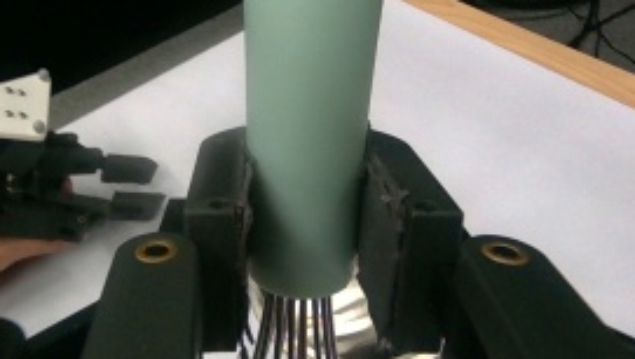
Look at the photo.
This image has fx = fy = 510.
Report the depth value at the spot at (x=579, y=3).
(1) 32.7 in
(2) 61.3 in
2

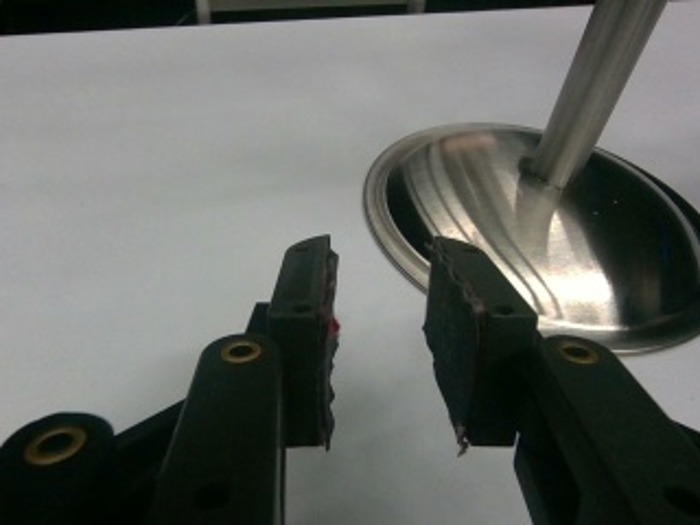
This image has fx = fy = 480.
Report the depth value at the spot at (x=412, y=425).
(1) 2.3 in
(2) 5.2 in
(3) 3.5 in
2

